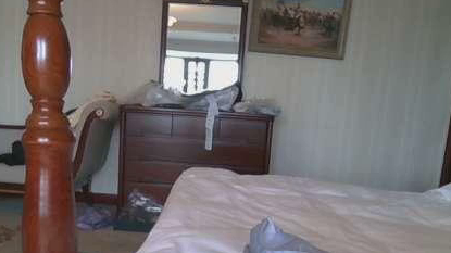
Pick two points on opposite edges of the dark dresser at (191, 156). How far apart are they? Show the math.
True size ≈ 115.2 cm
Opposite edges: (120, 155), (269, 158)
Size in pixels = √((269 - 120)² + (158 - 155)²) = 149 px
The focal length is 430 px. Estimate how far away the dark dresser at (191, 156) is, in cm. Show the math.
Depth = focal length × true size / size in pixels = 430 × 115.2 / 149 = 332.5 cm
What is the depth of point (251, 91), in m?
3.702
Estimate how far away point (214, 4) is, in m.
3.537
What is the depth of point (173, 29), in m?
3.582
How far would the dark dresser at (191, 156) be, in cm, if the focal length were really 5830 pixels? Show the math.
Depth = focal length × true size / size in pixels = 5830 × 115.2 / 149 = 4507.5 cm
